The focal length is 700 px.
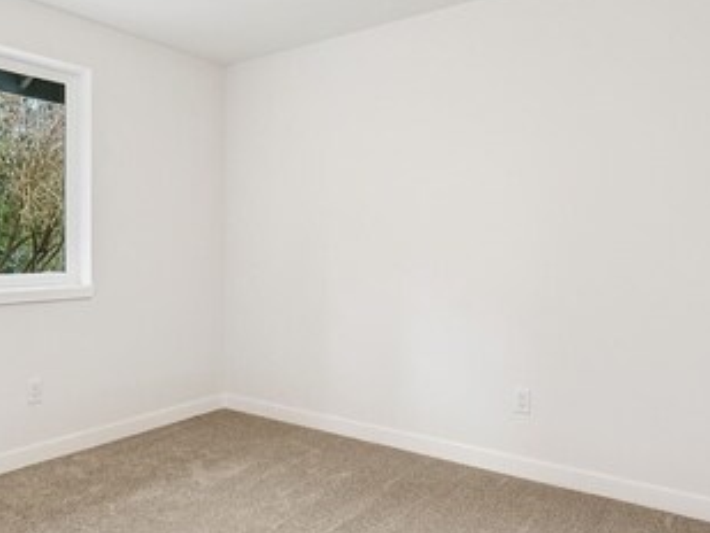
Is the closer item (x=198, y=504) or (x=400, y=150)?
(x=198, y=504)

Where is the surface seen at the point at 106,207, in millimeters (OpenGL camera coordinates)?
(-1386, 327, -3715)

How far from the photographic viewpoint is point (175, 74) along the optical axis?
4.15 m

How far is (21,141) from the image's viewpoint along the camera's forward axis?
11.2 feet

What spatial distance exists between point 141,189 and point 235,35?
40.9 inches

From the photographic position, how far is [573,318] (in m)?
3.36

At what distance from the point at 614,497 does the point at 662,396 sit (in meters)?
0.49

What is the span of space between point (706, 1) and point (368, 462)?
2493 millimetres

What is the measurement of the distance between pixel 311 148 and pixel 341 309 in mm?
968

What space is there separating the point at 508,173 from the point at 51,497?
258cm

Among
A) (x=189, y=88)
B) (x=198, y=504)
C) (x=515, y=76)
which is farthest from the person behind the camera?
(x=189, y=88)

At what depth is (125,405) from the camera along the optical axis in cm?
382

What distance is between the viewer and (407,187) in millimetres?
3823

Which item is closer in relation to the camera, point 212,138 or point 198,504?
point 198,504

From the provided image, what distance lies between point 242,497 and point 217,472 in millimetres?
338

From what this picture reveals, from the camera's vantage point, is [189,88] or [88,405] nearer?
[88,405]

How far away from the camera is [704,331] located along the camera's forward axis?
3.08 metres

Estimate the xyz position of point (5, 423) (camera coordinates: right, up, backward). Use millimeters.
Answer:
(-1686, -761, -3163)

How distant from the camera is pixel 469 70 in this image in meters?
3.60

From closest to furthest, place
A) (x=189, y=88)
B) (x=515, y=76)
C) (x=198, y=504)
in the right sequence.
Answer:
1. (x=198, y=504)
2. (x=515, y=76)
3. (x=189, y=88)

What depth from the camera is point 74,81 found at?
3630 mm

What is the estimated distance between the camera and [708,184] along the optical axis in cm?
305

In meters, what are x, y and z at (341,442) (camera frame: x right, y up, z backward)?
(-0.10, -0.97, -3.91)
